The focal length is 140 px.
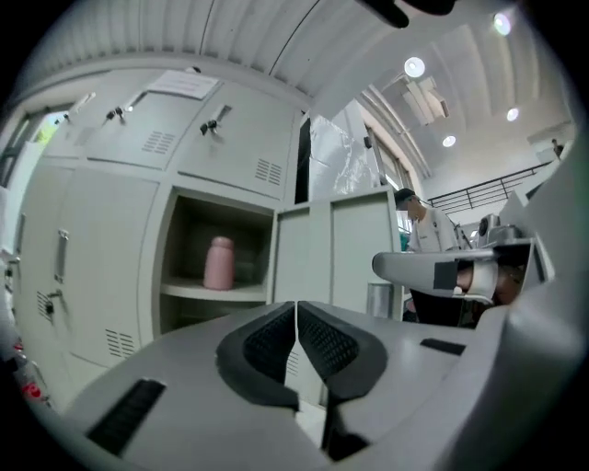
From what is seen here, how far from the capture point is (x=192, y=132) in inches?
9.90

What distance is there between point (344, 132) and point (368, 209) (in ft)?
2.236

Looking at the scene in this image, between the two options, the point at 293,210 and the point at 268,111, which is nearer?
the point at 293,210

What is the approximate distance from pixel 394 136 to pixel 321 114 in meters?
3.790

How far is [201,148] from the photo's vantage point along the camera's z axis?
260mm

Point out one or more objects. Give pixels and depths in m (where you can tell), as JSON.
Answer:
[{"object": "pink bottle", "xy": [219, 262], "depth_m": 0.327}, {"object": "person", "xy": [426, 231]}, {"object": "open door", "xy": [336, 247], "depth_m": 0.250}]

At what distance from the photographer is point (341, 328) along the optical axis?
6.2 cm

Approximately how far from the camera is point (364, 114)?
2571 millimetres

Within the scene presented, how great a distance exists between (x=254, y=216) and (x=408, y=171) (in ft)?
20.653

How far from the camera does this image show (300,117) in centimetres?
45.0

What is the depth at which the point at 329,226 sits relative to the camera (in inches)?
10.10

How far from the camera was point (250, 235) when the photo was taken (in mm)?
663

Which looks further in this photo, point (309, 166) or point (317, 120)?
point (317, 120)

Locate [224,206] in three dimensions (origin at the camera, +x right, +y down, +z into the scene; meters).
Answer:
(-0.171, -0.070, 0.311)

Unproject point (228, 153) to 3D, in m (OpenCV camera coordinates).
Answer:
(-0.163, -0.204, 0.294)

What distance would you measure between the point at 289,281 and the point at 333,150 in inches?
22.74

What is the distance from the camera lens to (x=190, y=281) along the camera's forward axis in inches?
13.81

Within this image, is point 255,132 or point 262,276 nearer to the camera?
point 255,132
